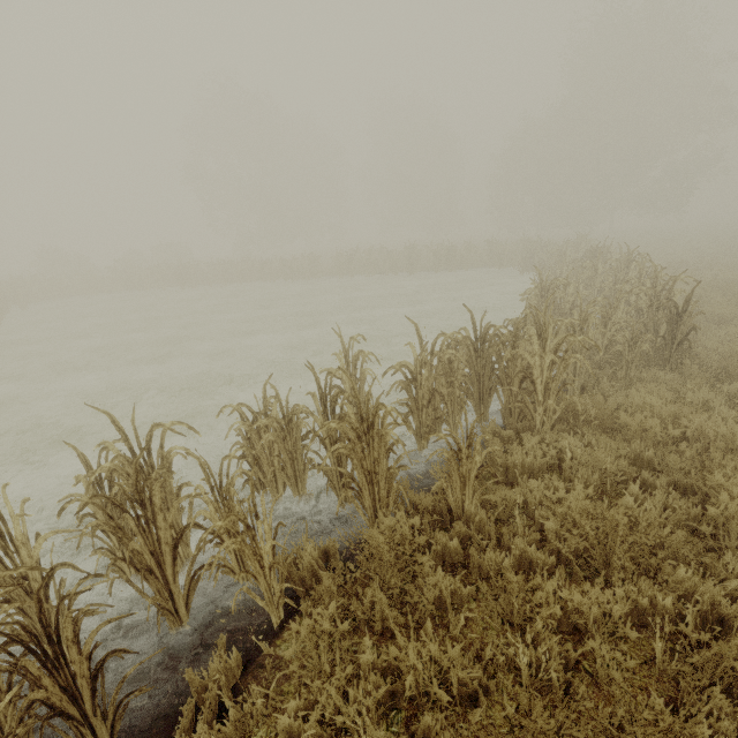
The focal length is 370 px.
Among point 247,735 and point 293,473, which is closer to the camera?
point 247,735

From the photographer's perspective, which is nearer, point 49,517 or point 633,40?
point 49,517

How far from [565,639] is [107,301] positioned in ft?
94.9

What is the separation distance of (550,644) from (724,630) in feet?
4.69

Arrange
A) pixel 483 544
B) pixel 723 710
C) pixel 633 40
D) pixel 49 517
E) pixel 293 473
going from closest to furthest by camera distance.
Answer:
pixel 723 710
pixel 483 544
pixel 293 473
pixel 49 517
pixel 633 40

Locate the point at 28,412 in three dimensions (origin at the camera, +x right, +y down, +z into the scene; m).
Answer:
(-8.40, 1.07, 9.10)

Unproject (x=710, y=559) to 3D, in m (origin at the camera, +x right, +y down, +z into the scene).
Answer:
(2.88, 1.61, 3.11)

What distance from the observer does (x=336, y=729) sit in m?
2.54

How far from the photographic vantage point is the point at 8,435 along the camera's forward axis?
800 cm

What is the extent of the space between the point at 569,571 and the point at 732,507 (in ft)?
5.08

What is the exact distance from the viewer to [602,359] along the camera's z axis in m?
7.12

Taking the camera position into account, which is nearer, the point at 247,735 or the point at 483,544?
the point at 247,735

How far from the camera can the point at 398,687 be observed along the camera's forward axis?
2518mm

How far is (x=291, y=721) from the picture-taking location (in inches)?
96.9

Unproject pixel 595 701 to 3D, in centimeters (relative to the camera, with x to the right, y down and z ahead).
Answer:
(159, 233, 258)

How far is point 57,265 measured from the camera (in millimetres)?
33125

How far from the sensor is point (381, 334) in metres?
13.3

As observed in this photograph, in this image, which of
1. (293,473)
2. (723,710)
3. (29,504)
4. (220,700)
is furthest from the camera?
(29,504)

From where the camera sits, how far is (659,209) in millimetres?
34938

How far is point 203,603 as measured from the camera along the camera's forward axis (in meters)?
3.60

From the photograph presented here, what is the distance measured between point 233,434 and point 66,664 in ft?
16.2
